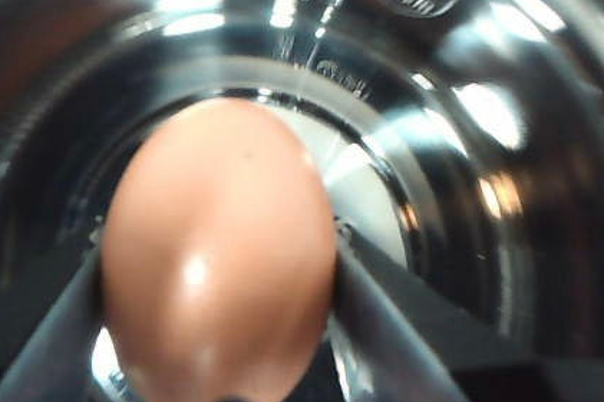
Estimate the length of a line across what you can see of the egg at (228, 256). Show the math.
True size ≈ 4.0 cm
Endpoints: (101, 272), (335, 244)
Apparent size = √((335 − 101)² + (272 − 244)²) = 236 px
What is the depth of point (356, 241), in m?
0.121
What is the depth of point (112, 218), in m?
0.114
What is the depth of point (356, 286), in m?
0.105
